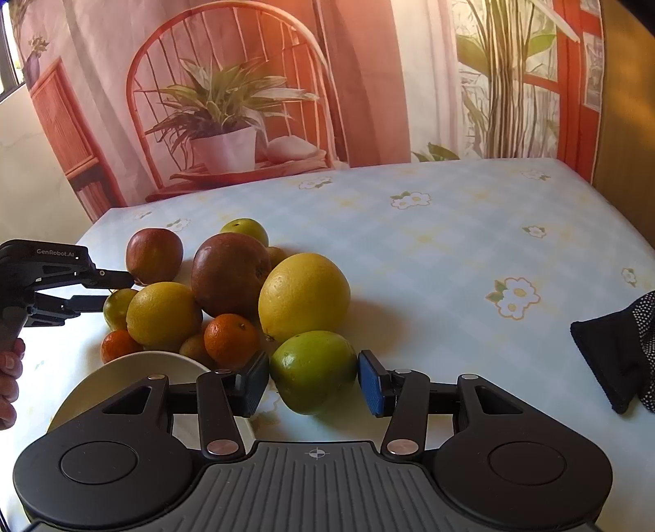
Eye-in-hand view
**Not the length, the width: how wide is the green fruit at (315,364)?**
around 3.9 centimeters

**closest to cam between the big lemon at (306,294) and the green fruit at (315,364)?**
the green fruit

